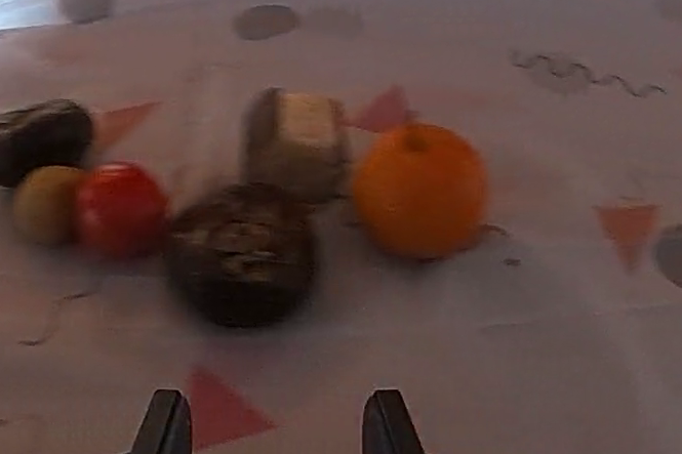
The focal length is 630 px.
estimated width of the orange @ 423,182:
4 centimeters
object width the red tomato @ 121,210:
3 centimeters
direct distance the small yellow fruit @ 41,205–the red tomato @ 121,210:
3 centimeters
